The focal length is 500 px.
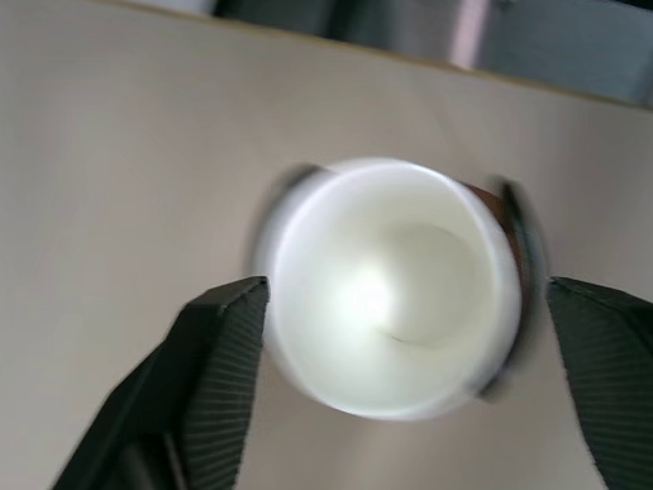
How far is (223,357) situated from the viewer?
74 mm

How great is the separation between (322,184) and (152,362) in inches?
4.35

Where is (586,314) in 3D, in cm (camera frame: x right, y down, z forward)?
(4.6, 1.2, 8.5)

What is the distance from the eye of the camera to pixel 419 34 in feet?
1.397

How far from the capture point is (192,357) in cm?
6.8

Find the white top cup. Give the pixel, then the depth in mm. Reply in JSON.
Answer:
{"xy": [385, 288], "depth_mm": 223}

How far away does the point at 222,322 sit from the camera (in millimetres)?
76

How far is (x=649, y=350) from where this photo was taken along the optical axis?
0.217 ft

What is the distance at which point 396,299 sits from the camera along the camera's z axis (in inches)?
8.76

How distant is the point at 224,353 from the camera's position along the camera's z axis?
0.074 m

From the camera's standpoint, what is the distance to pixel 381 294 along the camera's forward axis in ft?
0.732

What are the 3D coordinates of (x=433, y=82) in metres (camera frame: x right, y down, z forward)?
(0.060, -0.090, 0.277)
